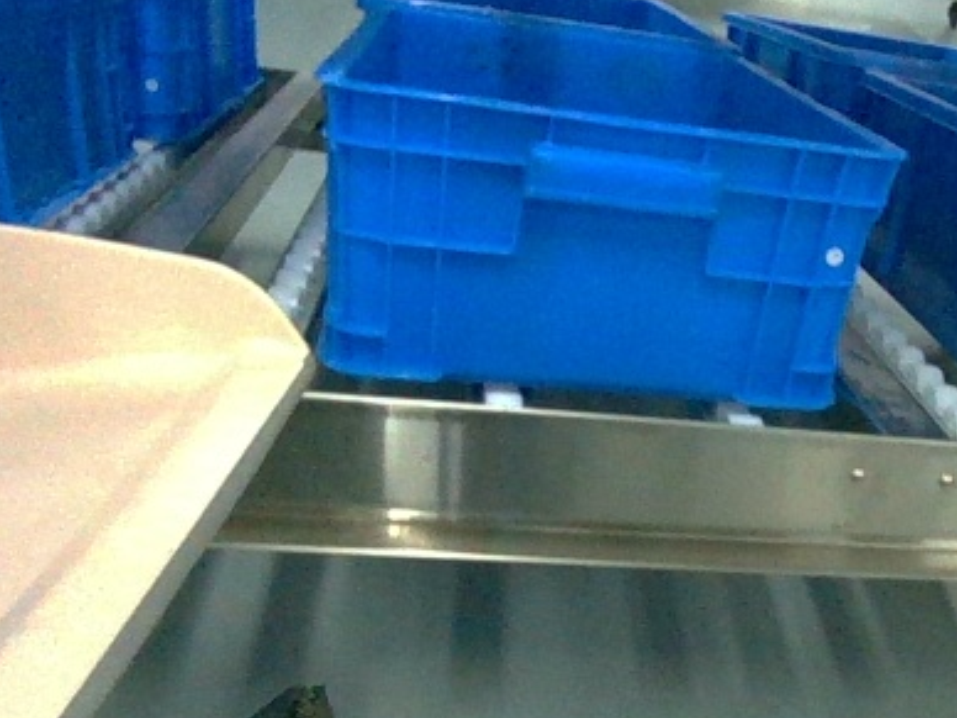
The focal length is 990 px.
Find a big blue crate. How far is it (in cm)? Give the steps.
Position in the image: (573, 203)
Edges: (332, 186), (868, 227)
Size in pixels = √((868 - 332)² + (227 - 186)²) = 538 px
Real size ≈ 31.1 cm
Depth = focal length · real size / size in pixels = 990 · 31.1 / 538 = 57.2 cm
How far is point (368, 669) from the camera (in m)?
0.801
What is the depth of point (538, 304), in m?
0.590
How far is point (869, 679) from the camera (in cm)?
85.3
